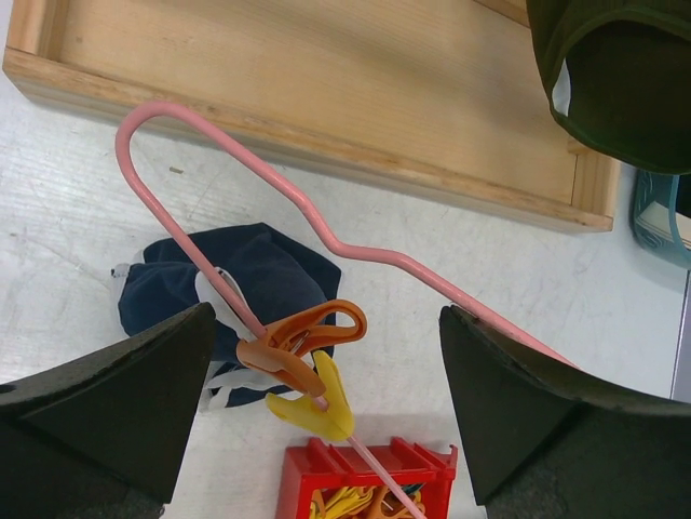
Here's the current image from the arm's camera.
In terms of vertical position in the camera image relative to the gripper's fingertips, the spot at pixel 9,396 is further down.
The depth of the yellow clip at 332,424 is 17 cm.
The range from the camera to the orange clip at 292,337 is 18 cm.
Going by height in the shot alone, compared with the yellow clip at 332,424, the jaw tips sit higher.
